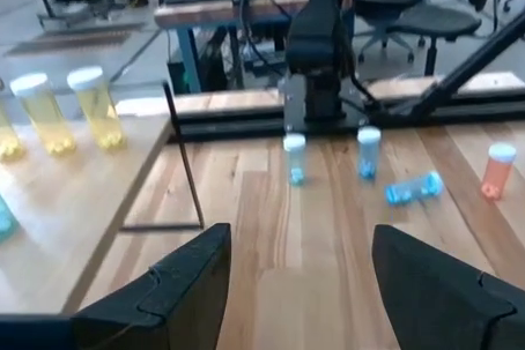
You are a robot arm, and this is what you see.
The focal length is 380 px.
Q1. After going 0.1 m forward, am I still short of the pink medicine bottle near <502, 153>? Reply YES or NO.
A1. YES

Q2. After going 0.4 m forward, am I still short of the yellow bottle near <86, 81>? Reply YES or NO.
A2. NO

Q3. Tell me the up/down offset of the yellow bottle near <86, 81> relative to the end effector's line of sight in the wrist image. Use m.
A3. up by 0.028 m

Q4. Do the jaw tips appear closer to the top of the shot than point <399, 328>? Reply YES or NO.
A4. YES

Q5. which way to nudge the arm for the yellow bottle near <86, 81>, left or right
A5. left

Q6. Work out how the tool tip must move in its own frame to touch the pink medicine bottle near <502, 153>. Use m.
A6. right by 0.228 m, then down by 0.054 m, then forward by 0.282 m

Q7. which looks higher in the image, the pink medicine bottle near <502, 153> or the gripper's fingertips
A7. the pink medicine bottle near <502, 153>

